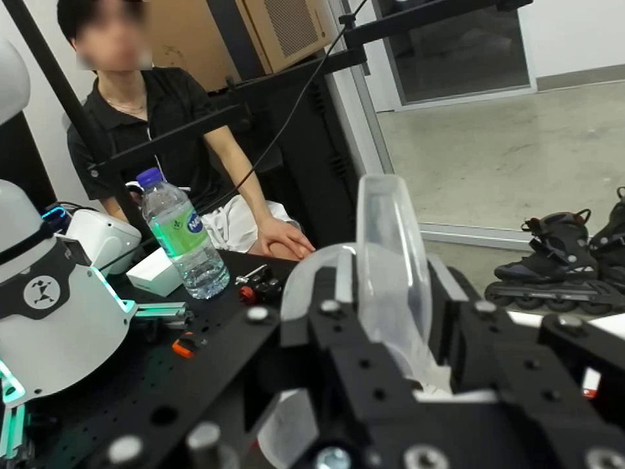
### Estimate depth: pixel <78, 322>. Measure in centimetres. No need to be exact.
It's roughly 54 cm from the lens.

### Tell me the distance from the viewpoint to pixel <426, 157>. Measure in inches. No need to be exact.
I'd say 140 in.

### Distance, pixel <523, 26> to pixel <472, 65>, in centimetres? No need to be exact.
Estimated: 52 cm.

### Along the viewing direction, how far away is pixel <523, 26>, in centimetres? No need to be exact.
347 cm.

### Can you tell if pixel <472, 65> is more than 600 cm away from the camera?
No

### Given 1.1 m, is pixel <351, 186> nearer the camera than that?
No

